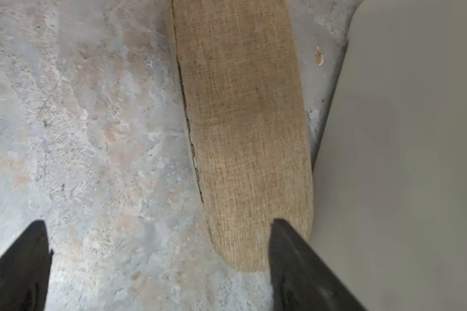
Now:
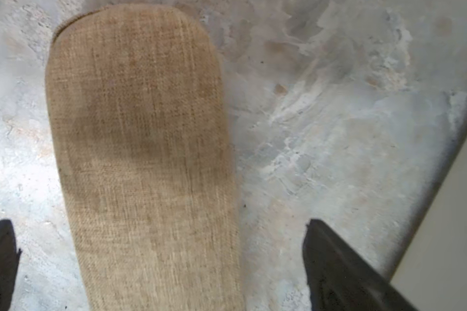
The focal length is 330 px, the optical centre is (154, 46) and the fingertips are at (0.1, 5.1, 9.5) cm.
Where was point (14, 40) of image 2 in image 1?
[0, 83]
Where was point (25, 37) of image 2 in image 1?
[9, 80]
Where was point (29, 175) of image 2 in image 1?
[3, 203]
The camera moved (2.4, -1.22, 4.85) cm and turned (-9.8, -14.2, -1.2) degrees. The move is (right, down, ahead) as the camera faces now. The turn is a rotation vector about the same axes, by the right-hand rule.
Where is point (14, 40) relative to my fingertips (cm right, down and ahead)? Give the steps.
Match in image 1: (0, 83)
Lens distortion: small
Corrected for the turn = (0, 83) rotated by (9.8, 14.2, 1.2) degrees = (91, 23)
Parallax in x = 91 - 14 = 77 px
Pixels from centre = 91 - 154 = -63 px
Depth = (focal length × move right - pixels from centre × move ahead) / parallax = (330 × 2.4 - (-63) × 4.85) / 77 = (792 - (-305.55)) / 77 = 1097.55 / 77 = 14.3 cm
Right of the camera = (x - centre x) × depth / focal length = (14 - 154) × 14.3 / 330 = -6.1 cm
Down from the camera = (y - centre y) × depth / focal length = (40 - 46) × 14.3 / 330 = -0.3 cm
From the fingertips = (right, down, depth) - fingertips = (-6.1, -0.3, 14.3) - (0.1, 5.1, 9.5) = (-6.2, -5.4, 4.8) cm
Between the fingers? no
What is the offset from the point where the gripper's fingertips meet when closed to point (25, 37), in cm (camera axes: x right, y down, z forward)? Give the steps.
Match in image 1: (9, 80)
Lens distortion: small
Corrected for the turn = (9, 80) rotated by (9.8, 14.2, 1.2) degrees = (99, 21)
Parallax in x = 99 - 25 = 74 px
Pixels from centre = 99 - 154 = -55 px
Depth = (focal length × move right - pixels from centre × move ahead) / parallax = (330 × 2.4 - (-55) × 4.85) / 74 = (792 - (-266.75)) / 74 = 1058.75 / 74 = 14.3 cm
Right of the camera = (x - centre x) × depth / focal length = (25 - 154) × 14.3 / 330 = -5.6 cm
Down from the camera = (y - centre y) × depth / focal length = (37 - 46) × 14.3 / 330 = -0.4 cm
From the fingertips = (right, down, depth) - fingertips = (-5.6, -0.4, 14.3) - (0.1, 5.1, 9.5) = (-5.7, -5.5, 4.8) cm
Between the fingers? no
